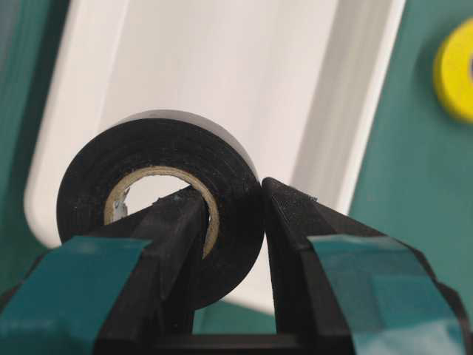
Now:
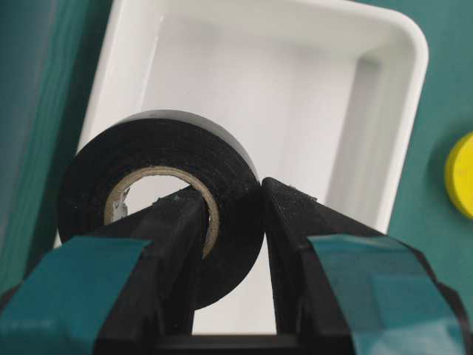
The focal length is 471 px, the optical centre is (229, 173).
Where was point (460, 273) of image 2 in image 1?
[446, 172]
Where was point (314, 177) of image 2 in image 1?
[302, 74]
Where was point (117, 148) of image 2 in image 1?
moved
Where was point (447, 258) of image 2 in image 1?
[433, 157]
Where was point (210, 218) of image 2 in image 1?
moved
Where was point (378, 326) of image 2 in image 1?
on the gripper
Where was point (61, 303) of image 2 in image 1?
on the gripper
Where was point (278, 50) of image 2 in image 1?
out of view
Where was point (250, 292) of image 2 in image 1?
hidden
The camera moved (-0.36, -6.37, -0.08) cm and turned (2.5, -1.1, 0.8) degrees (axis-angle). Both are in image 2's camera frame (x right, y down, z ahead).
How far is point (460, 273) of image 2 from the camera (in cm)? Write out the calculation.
Match in image 1: (446, 172)
Lens distortion: small
With the camera's turn undone = (446, 172) rotated by (-2.5, 1.1, -0.8) degrees = (457, 190)
Parallax in y = 190 − 273 = -83 px
Pixels from centre = 190 − 173 = 17 px
Depth = (focal length × move down − pixels from centre × move ahead) ÷ parallax = (471 × (-6.37) − 17 × (-0.08)) ÷ (-83) = (-3000.27 − (-1.36)) ÷ (-83) = -2998.91 ÷ (-83) = 36.1 cm
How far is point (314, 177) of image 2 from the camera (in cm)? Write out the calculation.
Match in image 1: (302, 74)
Lens distortion: small
With the camera's turn undone = (302, 74) rotated by (-2.5, 1.1, -0.8) degrees = (309, 94)
Parallax in y = 94 − 177 = -83 px
Pixels from centre = 94 − 173 = -79 px
Depth = (focal length × move down − pixels from centre × move ahead) ÷ parallax = (471 × (-6.37) − (-79) × (-0.08)) ÷ (-83) = (-3000.27 − 6.32) ÷ (-83) = -3006.59 ÷ (-83) = 36.2 cm
